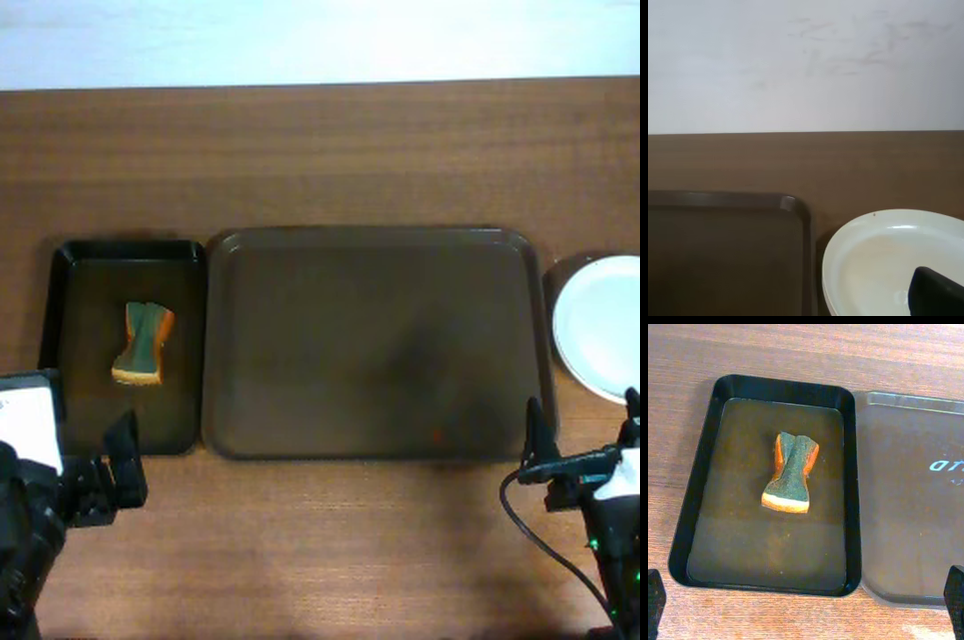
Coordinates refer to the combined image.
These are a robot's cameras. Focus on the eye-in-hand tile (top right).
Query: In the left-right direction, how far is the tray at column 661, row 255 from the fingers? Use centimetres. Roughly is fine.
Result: 11 left
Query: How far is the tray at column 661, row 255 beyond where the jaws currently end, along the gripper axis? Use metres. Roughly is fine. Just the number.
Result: 0.20
